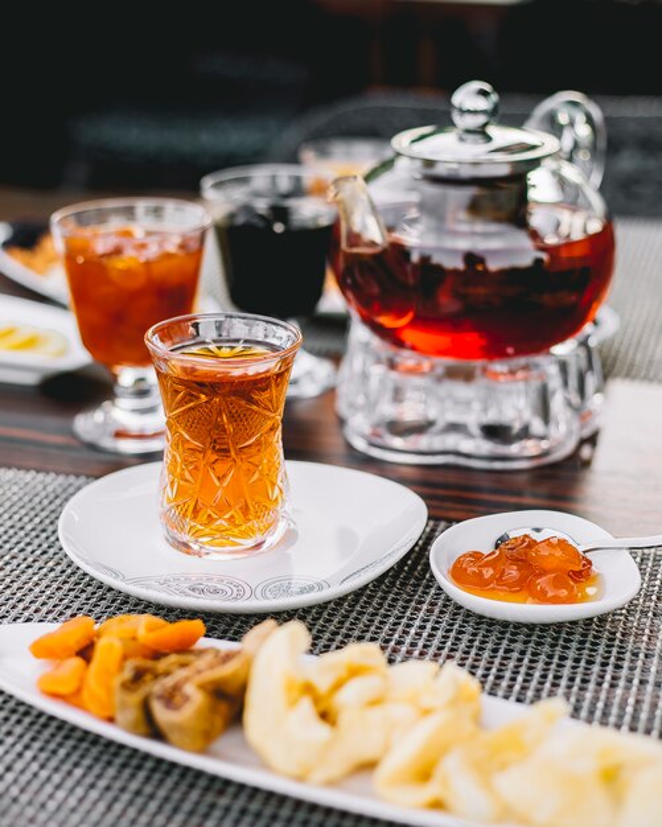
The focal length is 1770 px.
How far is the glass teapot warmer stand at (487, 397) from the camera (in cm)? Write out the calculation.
Edges: (336, 392), (603, 398)
Actual size: about 12.1 cm
Size in the image = sqrt((603 - 336)^2 + (398 - 392)^2) = 267 px
Depth = focal length * actual size / size in the image = 1770 * 12.1 / 267 = 80.2 cm
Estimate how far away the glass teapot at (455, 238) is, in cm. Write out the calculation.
Edges: (393, 136), (553, 348)
Actual size: about 11.7 cm
Size in the image = sqrt((553 - 393)^2 + (348 - 136)^2) = 266 px
Depth = focal length * actual size / size in the image = 1770 * 11.7 / 266 = 77.9 cm
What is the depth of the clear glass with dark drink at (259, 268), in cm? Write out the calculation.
Edges: (258, 165), (299, 400)
Actual size: about 12.0 cm
Size in the image = sqrt((299 - 258)^2 + (400 - 165)^2) = 239 px
Depth = focal length * actual size / size in the image = 1770 * 12.0 / 239 = 88.9 cm
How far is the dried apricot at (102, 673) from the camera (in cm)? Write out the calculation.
Edges: (109, 635), (95, 716)
Actual size: about 2.7 cm
Size in the image = sqrt((109 - 95)^2 + (716 - 635)^2) = 82 px
Depth = focal length * actual size / size in the image = 1770 * 2.7 / 82 = 58.3 cm
